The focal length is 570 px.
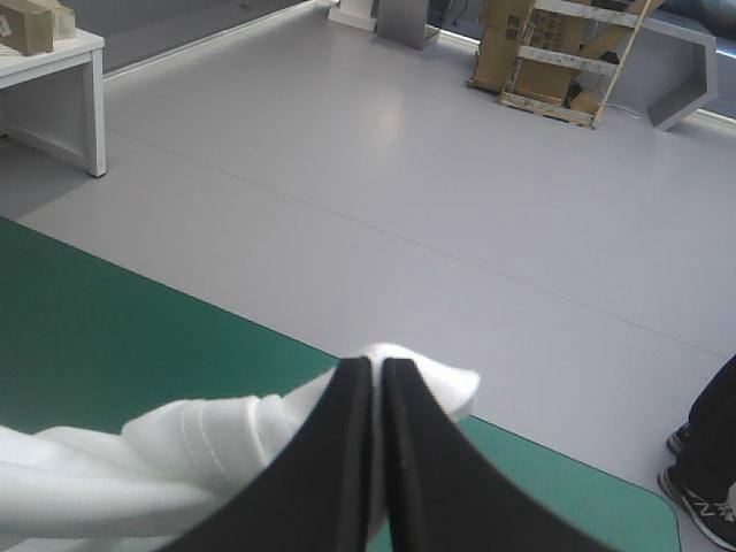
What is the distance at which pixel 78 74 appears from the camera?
1.314 metres

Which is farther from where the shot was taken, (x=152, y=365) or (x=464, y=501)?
(x=152, y=365)

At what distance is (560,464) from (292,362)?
395 mm

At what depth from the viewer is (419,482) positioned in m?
0.074

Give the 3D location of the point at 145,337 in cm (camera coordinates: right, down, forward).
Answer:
(-30.2, 12.0, 77.9)

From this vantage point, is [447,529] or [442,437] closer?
[447,529]

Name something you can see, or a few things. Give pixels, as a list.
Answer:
- twisted T-shirt (220, 442)

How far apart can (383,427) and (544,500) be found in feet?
2.381

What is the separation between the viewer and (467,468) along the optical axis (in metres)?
0.078

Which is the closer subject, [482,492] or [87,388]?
[482,492]

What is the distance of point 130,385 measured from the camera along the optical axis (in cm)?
71.2

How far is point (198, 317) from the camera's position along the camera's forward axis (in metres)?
0.833

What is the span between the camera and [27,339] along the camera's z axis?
734 mm

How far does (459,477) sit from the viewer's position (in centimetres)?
7.5

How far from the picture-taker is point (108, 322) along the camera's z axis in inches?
30.93

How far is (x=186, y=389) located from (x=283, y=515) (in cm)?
71.3

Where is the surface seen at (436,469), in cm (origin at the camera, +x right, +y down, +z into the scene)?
(0.9, 3.0, 7.7)

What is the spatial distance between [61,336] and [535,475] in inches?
25.59
